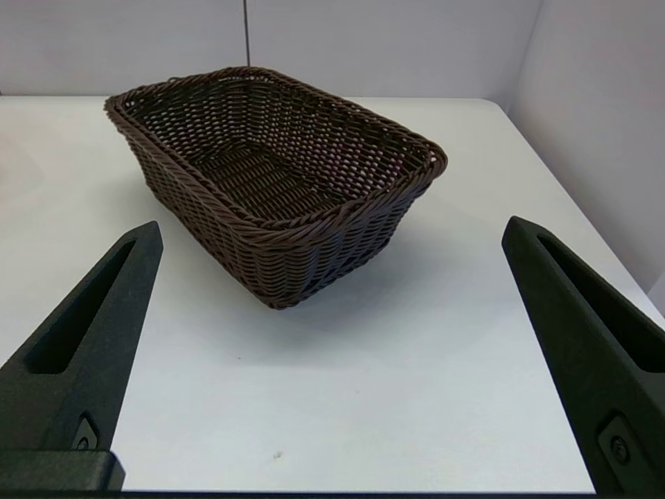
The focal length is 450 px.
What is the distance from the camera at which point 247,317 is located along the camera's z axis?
13.38 inches

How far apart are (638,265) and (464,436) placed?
0.31 m

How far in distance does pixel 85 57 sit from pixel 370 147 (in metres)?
0.50

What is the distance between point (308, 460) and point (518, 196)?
1.199 feet

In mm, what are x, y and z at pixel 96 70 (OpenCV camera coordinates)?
(-363, -276, 654)

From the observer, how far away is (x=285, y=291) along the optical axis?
332mm

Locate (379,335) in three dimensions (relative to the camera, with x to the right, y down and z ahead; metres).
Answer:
(0.033, 0.063, 0.332)

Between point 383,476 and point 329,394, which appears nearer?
point 383,476

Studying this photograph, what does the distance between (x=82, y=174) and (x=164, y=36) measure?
25.6 centimetres

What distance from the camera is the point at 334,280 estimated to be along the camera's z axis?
0.37 metres

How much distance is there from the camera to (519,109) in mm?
692

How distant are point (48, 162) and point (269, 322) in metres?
0.40

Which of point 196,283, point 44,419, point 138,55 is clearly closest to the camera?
point 44,419

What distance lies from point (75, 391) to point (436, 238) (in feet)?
1.27

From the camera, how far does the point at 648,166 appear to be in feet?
1.48

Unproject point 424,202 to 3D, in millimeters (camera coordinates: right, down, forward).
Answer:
(95, -49, 480)

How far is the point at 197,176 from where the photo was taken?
12.84 inches

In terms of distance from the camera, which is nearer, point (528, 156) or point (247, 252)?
point (247, 252)

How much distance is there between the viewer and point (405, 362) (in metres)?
0.31

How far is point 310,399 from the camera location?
0.28 m

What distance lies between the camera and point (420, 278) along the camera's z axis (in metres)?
0.38

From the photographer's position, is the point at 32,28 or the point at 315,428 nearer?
the point at 315,428

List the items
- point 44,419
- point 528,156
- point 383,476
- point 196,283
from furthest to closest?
1. point 528,156
2. point 196,283
3. point 383,476
4. point 44,419
